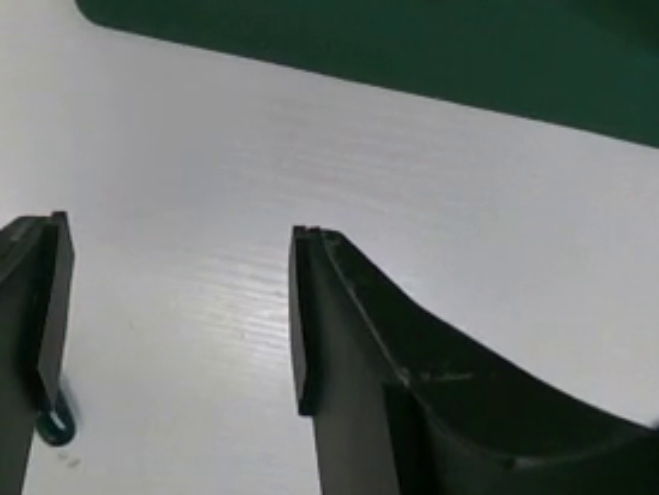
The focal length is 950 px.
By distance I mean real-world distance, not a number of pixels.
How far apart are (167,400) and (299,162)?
4.11 inches

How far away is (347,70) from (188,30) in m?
0.059

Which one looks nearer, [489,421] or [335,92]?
[489,421]

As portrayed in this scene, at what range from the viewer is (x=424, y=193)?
360 millimetres

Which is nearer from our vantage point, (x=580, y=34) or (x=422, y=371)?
(x=422, y=371)

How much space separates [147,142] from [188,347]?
0.269 ft

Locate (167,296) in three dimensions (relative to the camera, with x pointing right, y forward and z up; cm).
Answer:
(-5.9, 34.4, -1.8)

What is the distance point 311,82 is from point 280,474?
0.162 m

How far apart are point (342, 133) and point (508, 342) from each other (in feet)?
0.390

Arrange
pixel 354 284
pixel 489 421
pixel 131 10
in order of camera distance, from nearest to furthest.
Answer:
1. pixel 489 421
2. pixel 354 284
3. pixel 131 10

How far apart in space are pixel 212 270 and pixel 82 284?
4.7cm

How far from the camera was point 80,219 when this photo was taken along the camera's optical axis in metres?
0.322

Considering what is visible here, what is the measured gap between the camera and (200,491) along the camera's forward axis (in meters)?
0.384

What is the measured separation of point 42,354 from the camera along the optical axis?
0.452ft

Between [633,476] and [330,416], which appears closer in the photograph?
[633,476]

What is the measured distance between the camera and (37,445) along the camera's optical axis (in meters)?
0.353

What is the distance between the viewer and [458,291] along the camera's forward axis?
15.04 inches

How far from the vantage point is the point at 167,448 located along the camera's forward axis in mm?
370

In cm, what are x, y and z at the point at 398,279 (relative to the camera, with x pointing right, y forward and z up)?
(2.5, 37.2, -1.2)

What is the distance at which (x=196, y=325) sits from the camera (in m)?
0.353

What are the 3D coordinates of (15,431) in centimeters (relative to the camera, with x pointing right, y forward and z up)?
(-4.2, 12.6, -2.5)

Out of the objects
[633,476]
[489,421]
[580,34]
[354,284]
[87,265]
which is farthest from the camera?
[580,34]

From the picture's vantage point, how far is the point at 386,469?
8.1 centimetres
